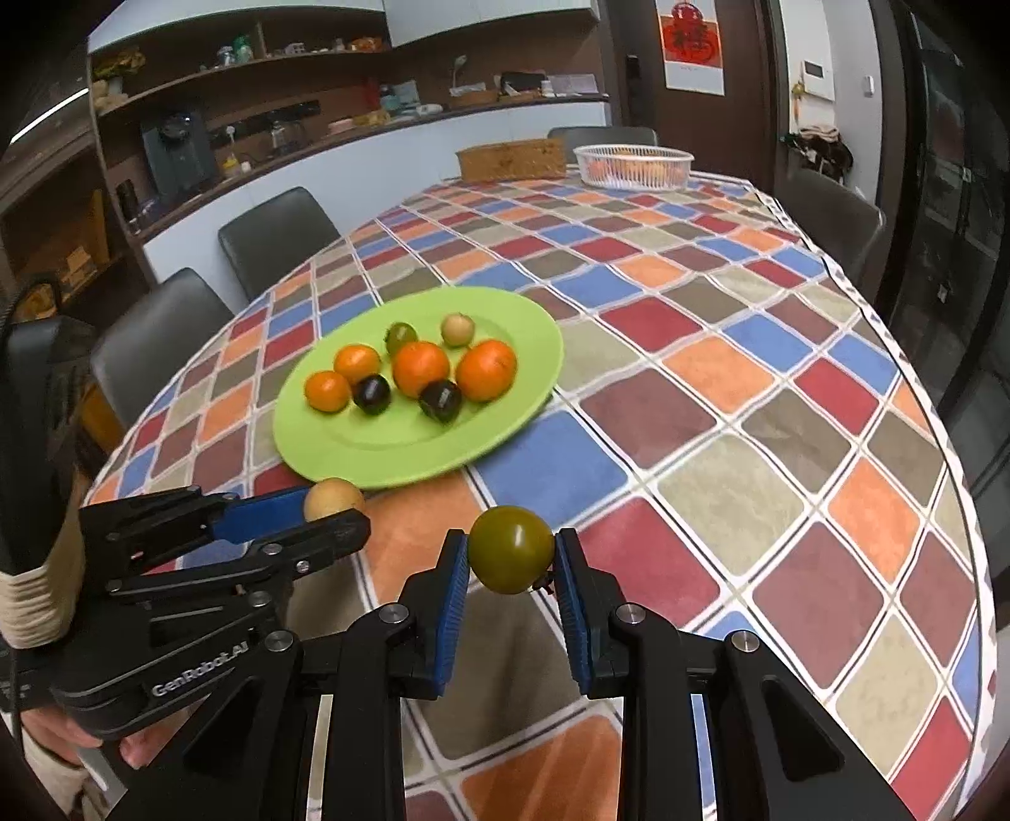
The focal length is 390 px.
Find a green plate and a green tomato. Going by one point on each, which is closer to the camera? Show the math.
Green plate: pixel (401, 446), depth ≈ 22.9 cm
Green tomato: pixel (510, 545), depth ≈ 11.0 cm
Compare the depths: 11.0 < 22.9
Answer: green tomato
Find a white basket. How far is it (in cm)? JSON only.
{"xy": [605, 167], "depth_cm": 62.2}
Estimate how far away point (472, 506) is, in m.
0.201
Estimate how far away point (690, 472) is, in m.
0.195
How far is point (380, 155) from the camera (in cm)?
126.7
